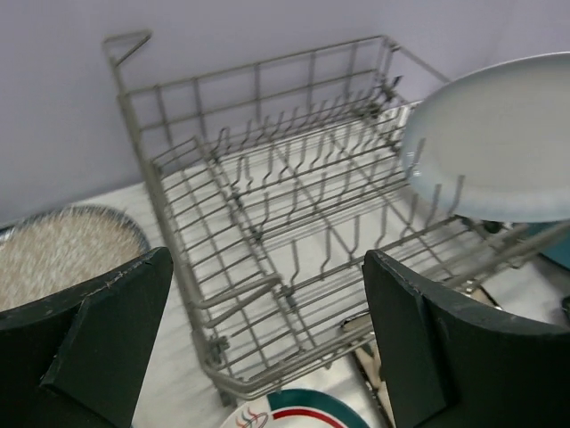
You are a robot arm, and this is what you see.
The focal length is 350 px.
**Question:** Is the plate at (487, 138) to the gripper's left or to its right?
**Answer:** Pretty sure it's right.

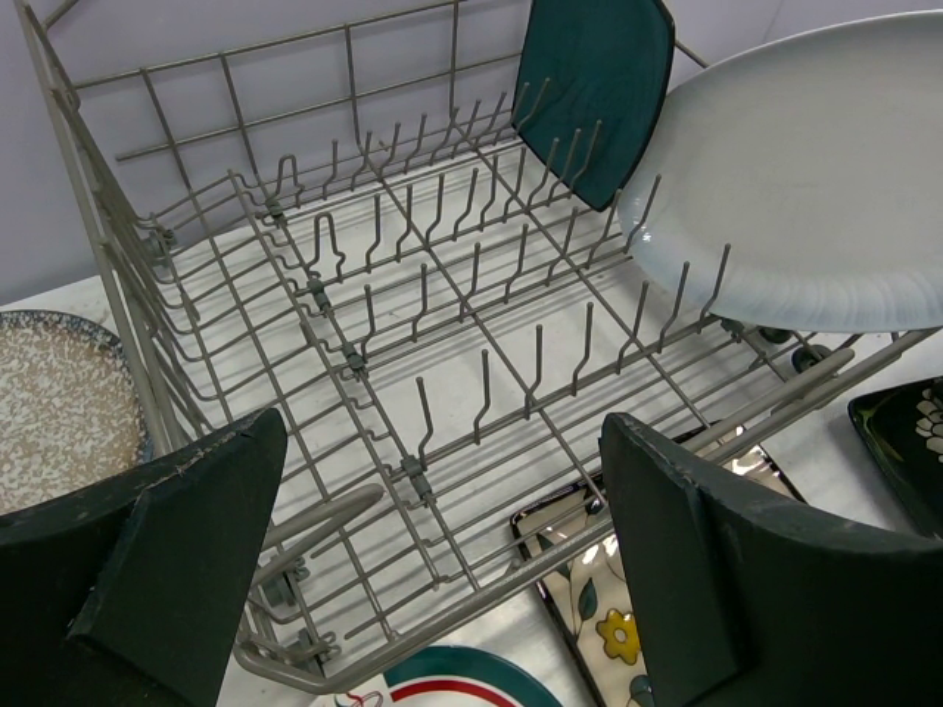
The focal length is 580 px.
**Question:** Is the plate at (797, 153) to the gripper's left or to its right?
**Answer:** Pretty sure it's right.

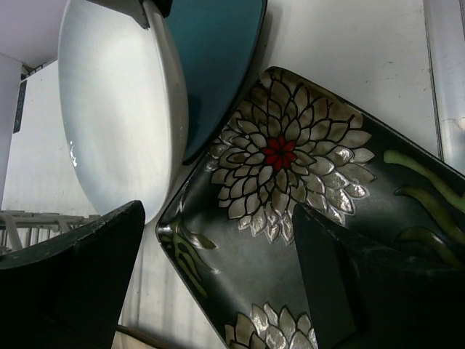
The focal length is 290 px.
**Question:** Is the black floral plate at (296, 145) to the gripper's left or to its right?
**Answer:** Pretty sure it's right.

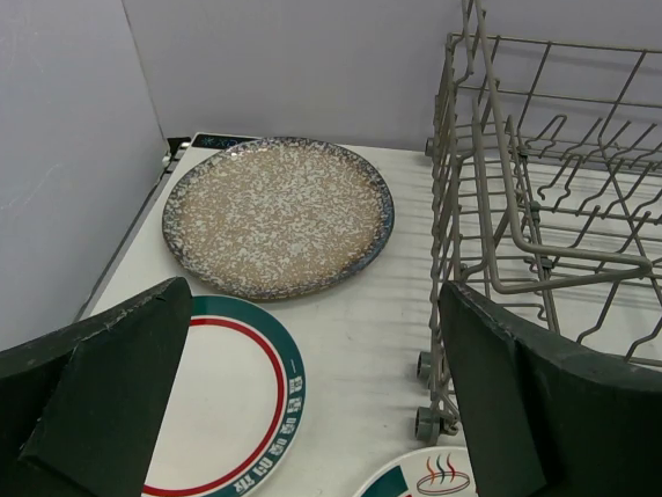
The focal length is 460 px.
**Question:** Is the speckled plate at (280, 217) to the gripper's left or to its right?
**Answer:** Pretty sure it's left.

